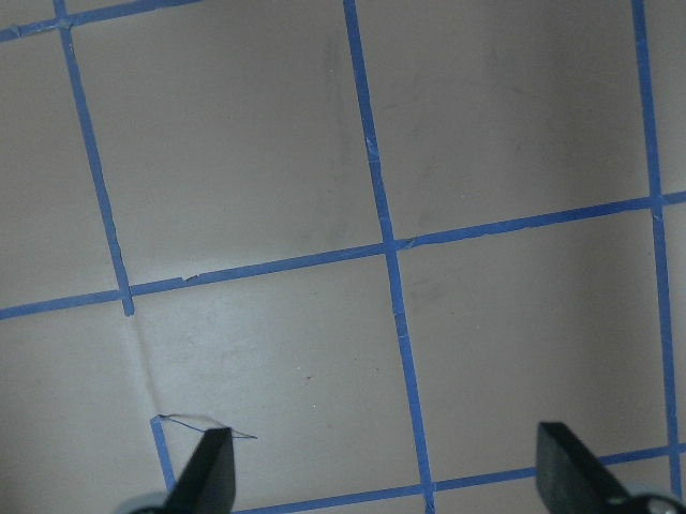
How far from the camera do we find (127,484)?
1.599 feet

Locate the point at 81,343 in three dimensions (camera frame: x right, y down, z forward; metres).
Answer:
(-0.246, 0.081, 0.466)

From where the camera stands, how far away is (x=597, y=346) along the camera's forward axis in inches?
18.10

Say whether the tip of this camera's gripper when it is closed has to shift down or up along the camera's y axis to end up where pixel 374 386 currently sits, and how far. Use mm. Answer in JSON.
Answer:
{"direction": "down", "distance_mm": 64}

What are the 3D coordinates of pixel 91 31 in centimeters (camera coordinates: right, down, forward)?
(-21.6, -19.3, 42.4)

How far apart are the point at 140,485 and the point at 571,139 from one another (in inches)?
20.33

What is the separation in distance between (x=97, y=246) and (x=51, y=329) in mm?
92

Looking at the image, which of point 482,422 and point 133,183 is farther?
point 482,422

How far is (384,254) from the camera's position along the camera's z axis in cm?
45.0

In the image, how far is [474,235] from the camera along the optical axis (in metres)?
0.446

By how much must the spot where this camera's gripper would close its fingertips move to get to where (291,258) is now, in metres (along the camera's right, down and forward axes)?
(-0.061, -0.056, 0.291)

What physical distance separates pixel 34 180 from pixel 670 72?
562 mm

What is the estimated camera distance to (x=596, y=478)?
0.113 m

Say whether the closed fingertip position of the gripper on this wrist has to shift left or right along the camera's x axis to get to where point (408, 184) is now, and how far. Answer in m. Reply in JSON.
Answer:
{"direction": "right", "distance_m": 0.044}

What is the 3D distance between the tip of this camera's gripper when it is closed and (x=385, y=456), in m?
0.347

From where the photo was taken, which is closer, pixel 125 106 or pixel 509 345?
pixel 125 106

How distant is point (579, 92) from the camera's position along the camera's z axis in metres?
0.426

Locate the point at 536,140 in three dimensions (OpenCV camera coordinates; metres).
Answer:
(0.166, -0.101, 0.432)

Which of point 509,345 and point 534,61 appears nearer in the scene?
point 534,61

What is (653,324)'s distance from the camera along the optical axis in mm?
456

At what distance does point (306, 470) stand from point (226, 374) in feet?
0.401

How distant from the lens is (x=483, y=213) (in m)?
0.443

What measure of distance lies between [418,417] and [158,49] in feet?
1.325

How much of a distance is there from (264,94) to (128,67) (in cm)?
11.9

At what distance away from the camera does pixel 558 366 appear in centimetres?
46.3
